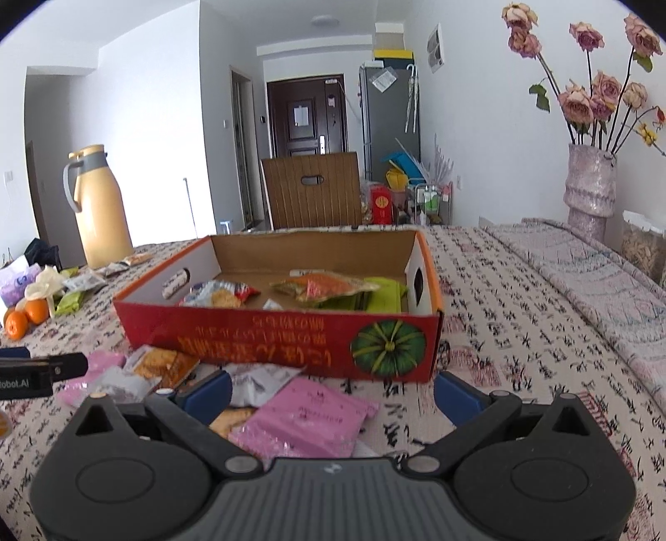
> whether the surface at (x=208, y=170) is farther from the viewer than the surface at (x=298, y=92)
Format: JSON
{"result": false}
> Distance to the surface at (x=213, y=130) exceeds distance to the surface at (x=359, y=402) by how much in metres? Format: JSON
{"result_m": 2.24}
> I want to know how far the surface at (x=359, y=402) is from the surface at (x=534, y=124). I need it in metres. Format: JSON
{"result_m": 1.12}
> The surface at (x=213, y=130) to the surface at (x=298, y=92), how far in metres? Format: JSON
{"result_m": 2.08}
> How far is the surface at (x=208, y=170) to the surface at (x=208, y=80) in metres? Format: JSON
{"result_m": 0.93}
